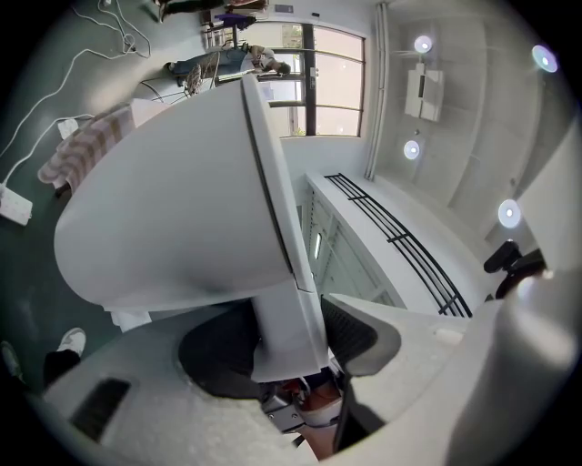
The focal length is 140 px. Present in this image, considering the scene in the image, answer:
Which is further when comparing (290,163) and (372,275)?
(290,163)

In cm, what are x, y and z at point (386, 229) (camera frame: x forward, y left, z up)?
(258.7, -200.3, 3.3)

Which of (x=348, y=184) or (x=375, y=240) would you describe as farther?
(x=348, y=184)

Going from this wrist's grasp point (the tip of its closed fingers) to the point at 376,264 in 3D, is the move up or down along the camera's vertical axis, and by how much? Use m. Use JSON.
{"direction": "down", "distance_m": 0.472}

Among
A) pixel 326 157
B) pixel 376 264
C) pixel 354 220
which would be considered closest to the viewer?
pixel 376 264

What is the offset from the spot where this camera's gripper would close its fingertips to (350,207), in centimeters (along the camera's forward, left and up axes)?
(286.3, -133.5, 58.9)

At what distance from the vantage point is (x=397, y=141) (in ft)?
12.251

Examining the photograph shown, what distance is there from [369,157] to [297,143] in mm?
2654

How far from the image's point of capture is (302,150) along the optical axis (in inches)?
153.98

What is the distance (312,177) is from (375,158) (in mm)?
2432

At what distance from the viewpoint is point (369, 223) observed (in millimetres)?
2607

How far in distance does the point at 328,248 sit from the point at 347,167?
119.12 inches

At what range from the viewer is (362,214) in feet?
9.265

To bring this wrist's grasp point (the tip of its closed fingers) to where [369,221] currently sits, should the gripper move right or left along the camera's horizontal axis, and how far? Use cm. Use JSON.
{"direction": "right", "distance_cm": 162.7}

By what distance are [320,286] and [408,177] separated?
18.496 feet

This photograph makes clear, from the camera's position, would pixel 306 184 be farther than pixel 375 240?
Yes

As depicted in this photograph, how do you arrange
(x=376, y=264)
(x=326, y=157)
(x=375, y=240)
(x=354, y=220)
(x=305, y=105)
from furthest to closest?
1. (x=326, y=157)
2. (x=305, y=105)
3. (x=354, y=220)
4. (x=375, y=240)
5. (x=376, y=264)

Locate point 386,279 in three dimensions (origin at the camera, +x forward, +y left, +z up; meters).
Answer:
(1.777, -1.425, -0.736)

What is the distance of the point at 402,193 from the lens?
3.622 metres

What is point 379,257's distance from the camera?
6.587ft

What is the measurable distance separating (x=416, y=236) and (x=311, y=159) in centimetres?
367.7

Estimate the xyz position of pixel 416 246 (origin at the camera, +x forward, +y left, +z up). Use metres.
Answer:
(2.218, -2.547, -0.303)

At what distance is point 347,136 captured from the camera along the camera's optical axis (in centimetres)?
383.6

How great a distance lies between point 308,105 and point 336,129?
125.2cm

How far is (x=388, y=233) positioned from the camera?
250.7 cm

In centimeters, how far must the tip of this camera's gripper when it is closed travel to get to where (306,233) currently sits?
615.2

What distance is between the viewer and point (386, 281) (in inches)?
69.26
